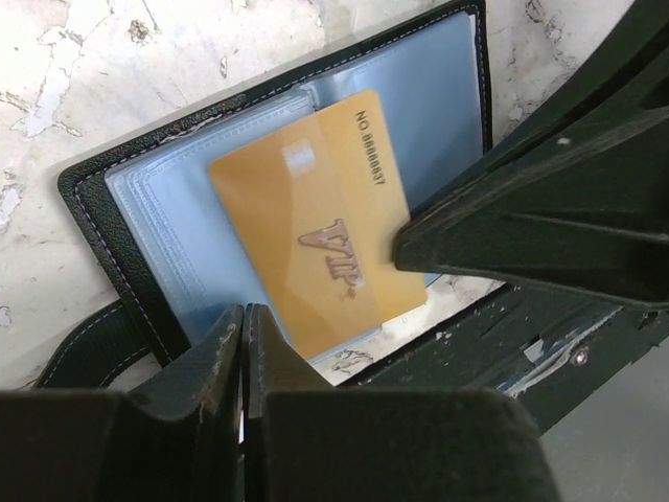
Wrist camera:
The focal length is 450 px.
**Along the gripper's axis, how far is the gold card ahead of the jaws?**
27 millimetres

